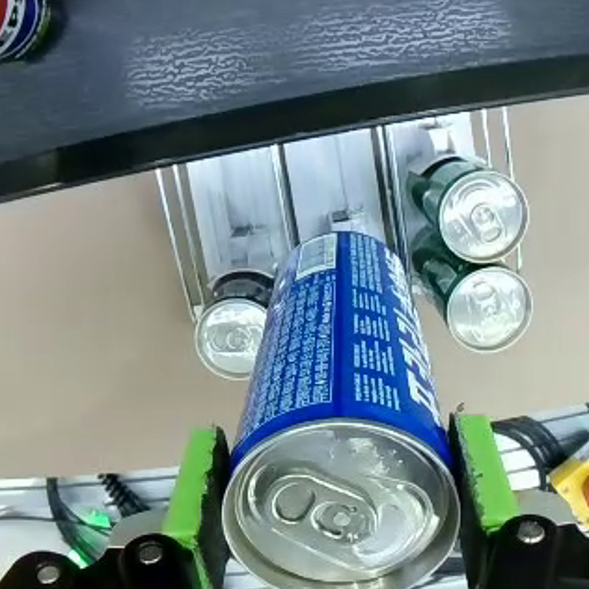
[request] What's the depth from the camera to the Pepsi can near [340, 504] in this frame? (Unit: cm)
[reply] 12.8
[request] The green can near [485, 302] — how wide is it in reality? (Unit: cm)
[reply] 4.0
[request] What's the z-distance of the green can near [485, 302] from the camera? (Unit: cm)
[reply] 37.3
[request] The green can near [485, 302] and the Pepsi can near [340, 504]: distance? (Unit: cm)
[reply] 26.7
